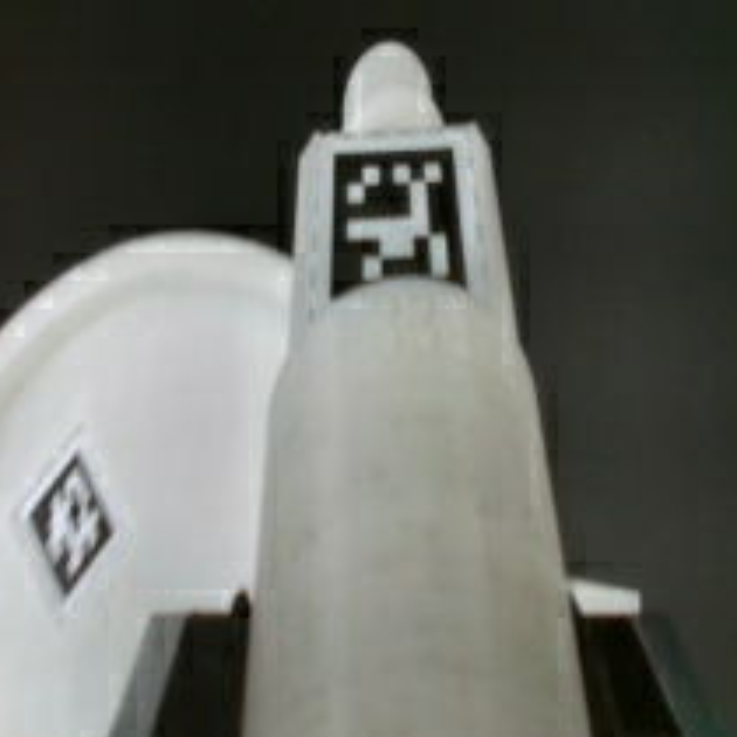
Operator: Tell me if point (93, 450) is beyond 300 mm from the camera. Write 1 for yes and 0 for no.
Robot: 0
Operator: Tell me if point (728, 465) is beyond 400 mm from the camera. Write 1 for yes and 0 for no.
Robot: 0
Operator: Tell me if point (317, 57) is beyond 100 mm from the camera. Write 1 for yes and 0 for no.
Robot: 1
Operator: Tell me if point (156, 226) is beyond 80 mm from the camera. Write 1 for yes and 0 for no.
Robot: 1
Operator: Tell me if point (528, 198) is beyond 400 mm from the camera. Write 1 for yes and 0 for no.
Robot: 0
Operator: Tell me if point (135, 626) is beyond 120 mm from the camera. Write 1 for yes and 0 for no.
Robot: 1
